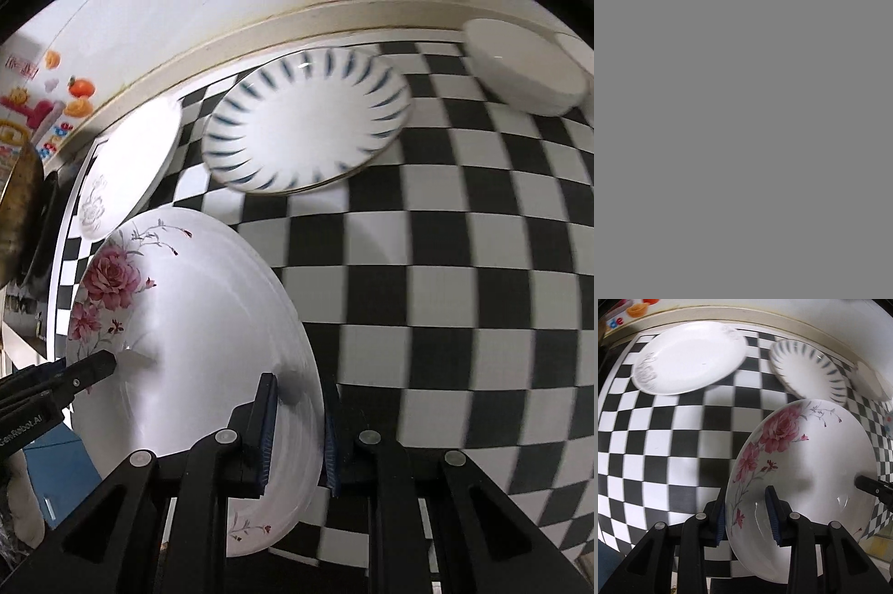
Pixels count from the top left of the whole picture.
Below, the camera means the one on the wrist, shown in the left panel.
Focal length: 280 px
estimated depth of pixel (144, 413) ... 0.160 metres
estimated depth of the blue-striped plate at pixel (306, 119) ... 0.213 metres
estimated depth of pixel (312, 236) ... 0.195 metres
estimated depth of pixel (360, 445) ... 0.071 metres
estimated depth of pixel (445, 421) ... 0.146 metres
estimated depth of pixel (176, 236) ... 0.133 metres
